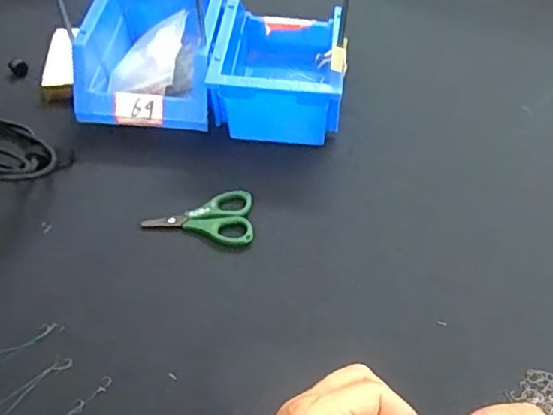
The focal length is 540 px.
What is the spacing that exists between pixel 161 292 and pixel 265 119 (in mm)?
197

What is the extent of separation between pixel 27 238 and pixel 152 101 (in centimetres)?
17.0

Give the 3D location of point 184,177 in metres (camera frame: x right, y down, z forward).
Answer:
(-0.086, -0.027, 0.538)

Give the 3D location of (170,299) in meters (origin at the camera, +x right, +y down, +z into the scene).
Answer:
(-0.087, 0.078, 0.455)

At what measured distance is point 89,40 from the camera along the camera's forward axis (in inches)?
22.04

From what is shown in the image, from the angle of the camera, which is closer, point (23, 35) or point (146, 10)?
point (146, 10)

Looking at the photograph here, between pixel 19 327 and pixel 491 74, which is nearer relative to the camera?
pixel 19 327

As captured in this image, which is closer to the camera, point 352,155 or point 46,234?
point 46,234

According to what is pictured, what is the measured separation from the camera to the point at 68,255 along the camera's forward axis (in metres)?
0.49

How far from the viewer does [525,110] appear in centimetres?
59.6

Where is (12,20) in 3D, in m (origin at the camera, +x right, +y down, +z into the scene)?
(-0.348, -0.245, 0.810)

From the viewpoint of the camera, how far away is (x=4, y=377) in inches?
16.20

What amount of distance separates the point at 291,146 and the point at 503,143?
0.774 feet

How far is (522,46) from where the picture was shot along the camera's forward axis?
27.78 inches

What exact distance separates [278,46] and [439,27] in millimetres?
237

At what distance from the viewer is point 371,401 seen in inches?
10.86

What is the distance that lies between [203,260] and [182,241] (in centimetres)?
2.9

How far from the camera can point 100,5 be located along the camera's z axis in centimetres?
58.7

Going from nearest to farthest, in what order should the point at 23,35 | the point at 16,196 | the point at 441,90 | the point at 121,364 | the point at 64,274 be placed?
the point at 121,364 → the point at 64,274 → the point at 16,196 → the point at 441,90 → the point at 23,35

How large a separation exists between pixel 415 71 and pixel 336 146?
0.548ft

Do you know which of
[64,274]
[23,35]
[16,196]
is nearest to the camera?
[64,274]

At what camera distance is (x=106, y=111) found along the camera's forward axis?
1.817 ft

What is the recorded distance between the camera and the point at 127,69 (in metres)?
0.59
